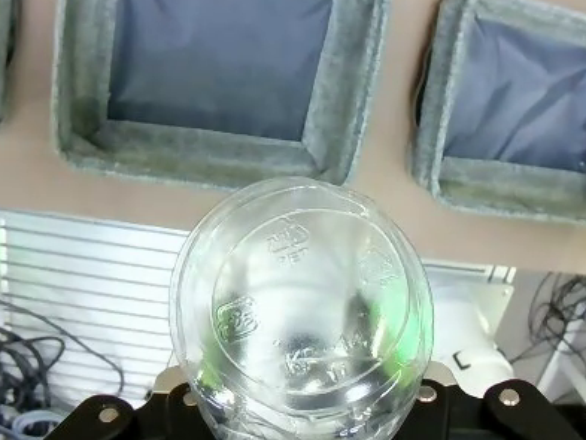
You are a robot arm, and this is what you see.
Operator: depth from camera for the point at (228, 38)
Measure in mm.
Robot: Approximately 510 millimeters.
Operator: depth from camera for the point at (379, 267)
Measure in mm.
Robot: Approximately 107 millimeters.
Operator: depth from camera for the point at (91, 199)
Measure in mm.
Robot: Approximately 572 millimeters.
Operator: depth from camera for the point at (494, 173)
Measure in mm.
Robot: Approximately 604 millimeters.
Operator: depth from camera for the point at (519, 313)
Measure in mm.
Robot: Approximately 1887 millimeters.
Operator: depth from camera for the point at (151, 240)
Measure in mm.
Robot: Approximately 756 millimeters.
